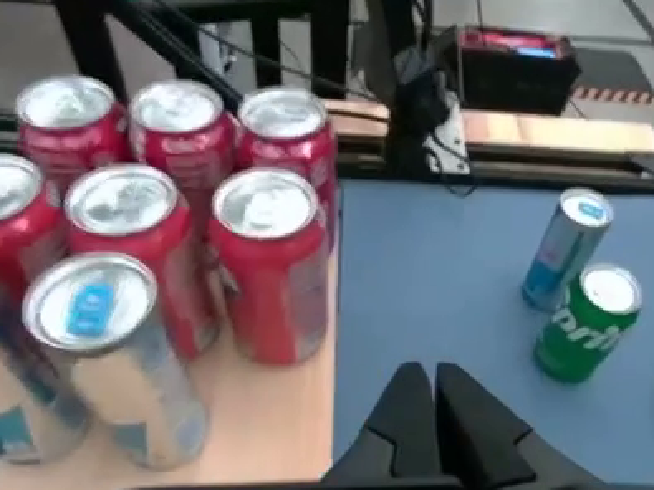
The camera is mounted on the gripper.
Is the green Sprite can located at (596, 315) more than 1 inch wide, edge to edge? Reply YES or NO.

YES

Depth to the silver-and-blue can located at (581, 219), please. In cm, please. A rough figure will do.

Estimated at 51 centimetres.

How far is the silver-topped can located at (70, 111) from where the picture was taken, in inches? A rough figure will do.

About 13 inches from the camera.

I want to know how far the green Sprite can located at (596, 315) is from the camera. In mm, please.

Depth: 458 millimetres.

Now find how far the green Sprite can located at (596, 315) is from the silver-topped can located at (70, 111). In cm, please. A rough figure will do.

41 centimetres or so.

